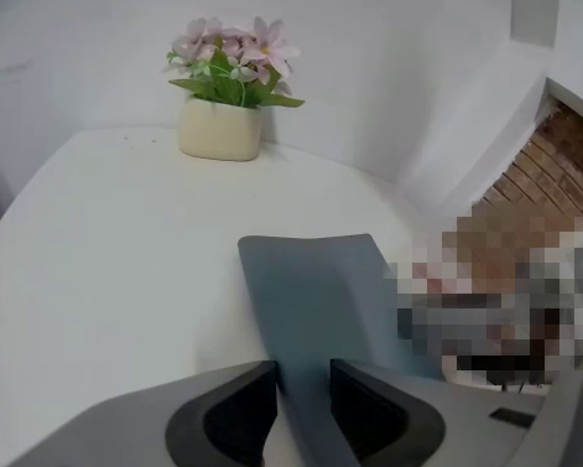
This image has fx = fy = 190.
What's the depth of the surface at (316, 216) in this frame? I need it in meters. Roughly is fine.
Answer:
0.25
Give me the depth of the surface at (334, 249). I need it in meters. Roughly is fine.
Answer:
0.19
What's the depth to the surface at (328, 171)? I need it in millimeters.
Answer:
411
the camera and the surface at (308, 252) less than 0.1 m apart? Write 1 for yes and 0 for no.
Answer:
0
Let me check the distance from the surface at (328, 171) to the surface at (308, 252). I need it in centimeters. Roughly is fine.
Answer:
29
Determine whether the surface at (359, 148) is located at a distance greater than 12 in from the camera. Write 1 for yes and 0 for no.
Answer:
1
